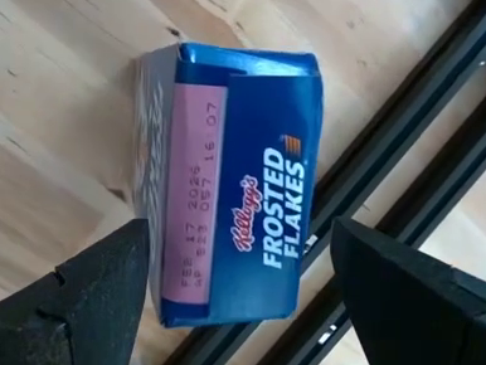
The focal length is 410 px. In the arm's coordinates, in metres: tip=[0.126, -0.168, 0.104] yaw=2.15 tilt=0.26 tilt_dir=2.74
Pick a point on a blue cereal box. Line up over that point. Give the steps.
Blue cereal box: pixel (237, 183)
Where the gripper would land: (246, 232)
Offset right in the image ≈ -0.005 m
Offset up in the image ≈ 0.015 m
Image right, in the arm's axes = (cos(yaw), sin(yaw)) = (cos(2.15), sin(2.15)) = (-0.547, 0.837)
Image up, in the arm's axes = (-sin(yaw), cos(yaw)) = (-0.837, -0.547)
Move = offset right × image right + offset up × image up = -0.005 × (-0.547, 0.837) + 0.015 × (-0.837, -0.547) = (-0.010, -0.012) m
Target = tip + move = (0.126, -0.168) + (-0.010, -0.012) = (0.116, -0.180) m
Distance to move = √((-0.010)² + (-0.012)²) = 0.016 m
Lined up before the move (within 0.02 m)? 0.016 < 0.02, so yes
